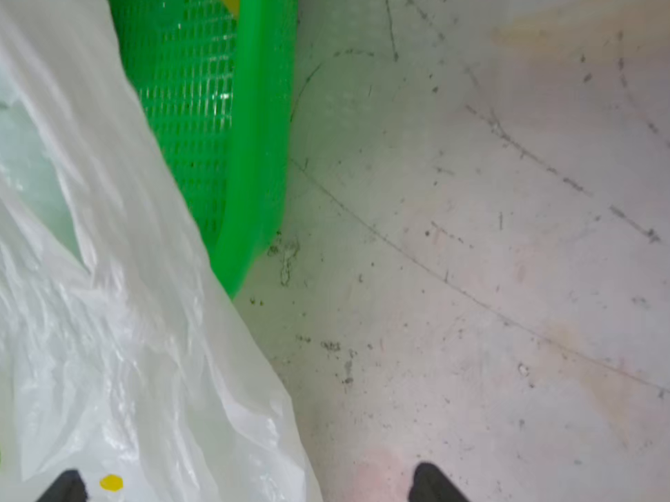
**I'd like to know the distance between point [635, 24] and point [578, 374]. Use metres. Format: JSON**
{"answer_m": 0.136}

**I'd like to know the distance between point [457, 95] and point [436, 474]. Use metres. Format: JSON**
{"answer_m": 0.181}

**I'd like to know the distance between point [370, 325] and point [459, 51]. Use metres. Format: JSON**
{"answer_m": 0.133}

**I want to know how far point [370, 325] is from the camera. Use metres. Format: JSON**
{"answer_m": 0.252}

